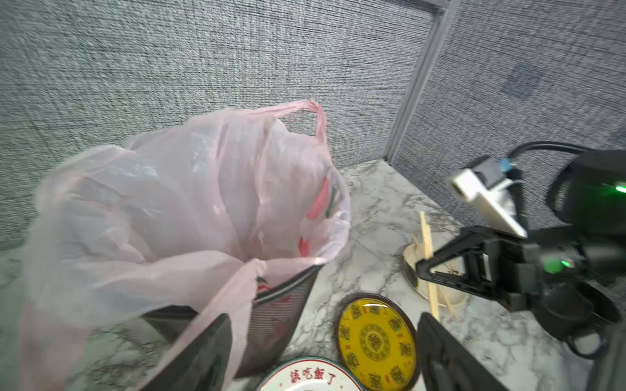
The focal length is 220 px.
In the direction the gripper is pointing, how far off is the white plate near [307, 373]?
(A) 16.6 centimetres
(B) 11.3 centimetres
B
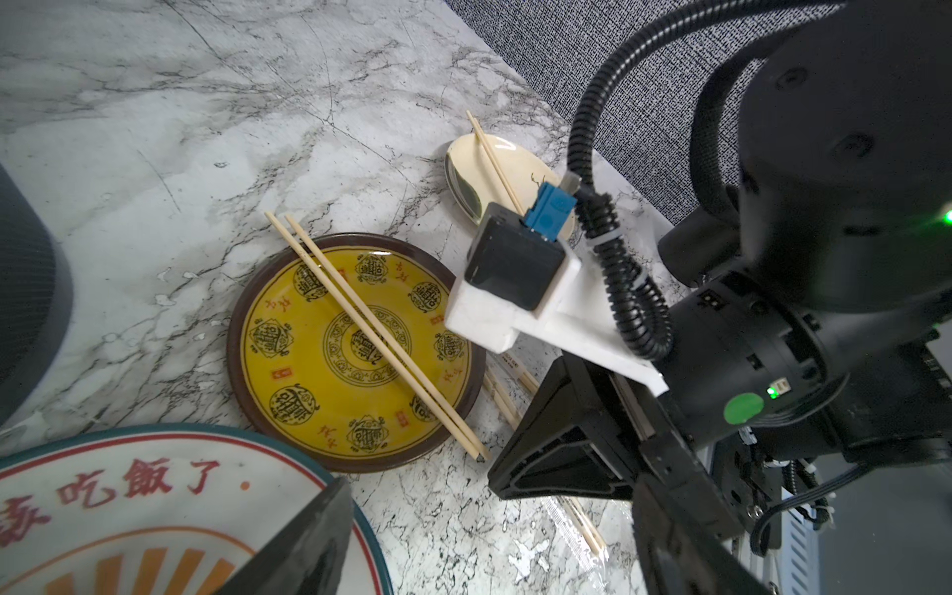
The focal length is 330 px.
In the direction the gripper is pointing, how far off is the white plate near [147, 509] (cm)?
2.3 centimetres.
